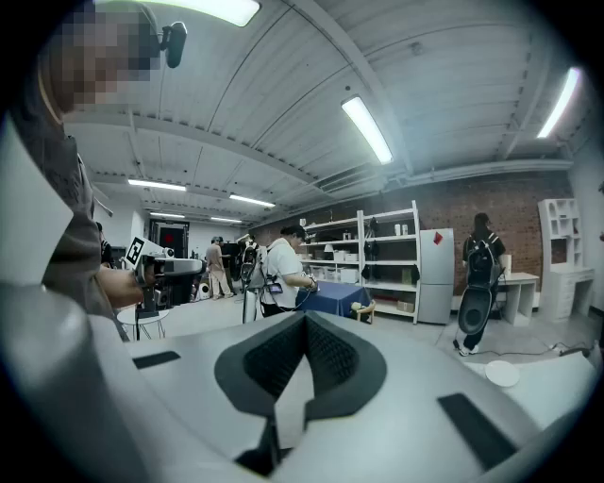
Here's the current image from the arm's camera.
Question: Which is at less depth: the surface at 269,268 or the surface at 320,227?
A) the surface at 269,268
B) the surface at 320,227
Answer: A)

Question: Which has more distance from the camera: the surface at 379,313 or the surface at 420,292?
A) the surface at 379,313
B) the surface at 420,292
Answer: A)

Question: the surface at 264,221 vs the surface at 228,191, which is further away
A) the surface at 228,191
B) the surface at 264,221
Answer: B)

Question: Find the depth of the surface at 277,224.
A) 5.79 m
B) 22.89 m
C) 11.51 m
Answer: A)

